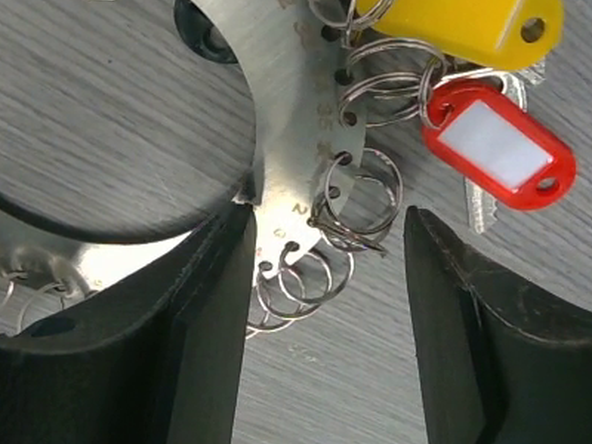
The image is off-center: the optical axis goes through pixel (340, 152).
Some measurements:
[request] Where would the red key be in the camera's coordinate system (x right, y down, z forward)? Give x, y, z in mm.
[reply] (36, -4, 144)
